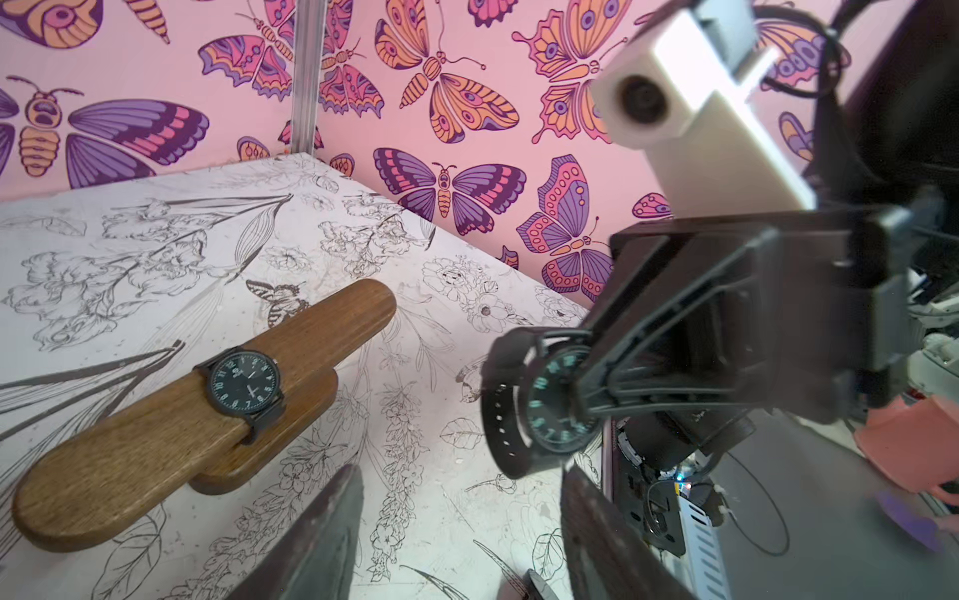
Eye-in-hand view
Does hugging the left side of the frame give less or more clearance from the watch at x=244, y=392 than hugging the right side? less
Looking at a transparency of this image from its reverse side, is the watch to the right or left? right
